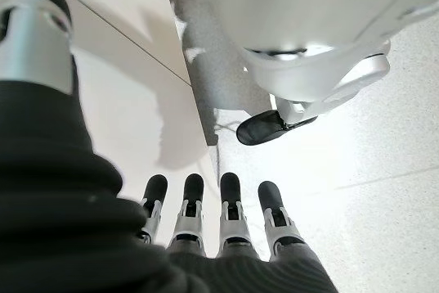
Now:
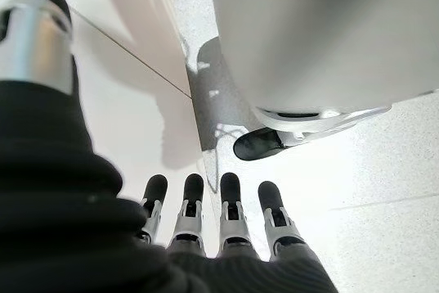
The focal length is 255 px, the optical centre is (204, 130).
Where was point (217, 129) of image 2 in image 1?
[219, 116]
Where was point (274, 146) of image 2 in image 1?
[277, 129]
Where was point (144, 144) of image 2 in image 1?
[147, 126]
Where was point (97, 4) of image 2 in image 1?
out of view
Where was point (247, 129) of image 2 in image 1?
[249, 114]
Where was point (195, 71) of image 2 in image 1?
[194, 59]
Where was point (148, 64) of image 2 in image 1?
[145, 49]
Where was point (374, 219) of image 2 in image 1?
[381, 195]
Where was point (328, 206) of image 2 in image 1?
[334, 185]
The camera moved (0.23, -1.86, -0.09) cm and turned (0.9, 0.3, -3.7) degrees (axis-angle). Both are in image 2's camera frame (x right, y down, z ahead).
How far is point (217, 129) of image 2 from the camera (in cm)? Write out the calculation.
Match in image 1: (219, 116)
Lens distortion: small
With the camera's turn undone = (219, 116) rotated by (-0.9, -0.3, 3.7) degrees = (218, 121)
Parallax in y = 121 - 129 = -8 px, too small to triangulate
Depth ~ 61.3 cm
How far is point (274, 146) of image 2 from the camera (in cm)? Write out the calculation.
Match in image 1: (277, 129)
Lens distortion: small
With the camera's turn undone = (277, 129) rotated by (-0.9, -0.3, 3.7) degrees = (275, 138)
Parallax in y = 138 - 146 = -8 px, too small to triangulate
Depth ~ 56.4 cm
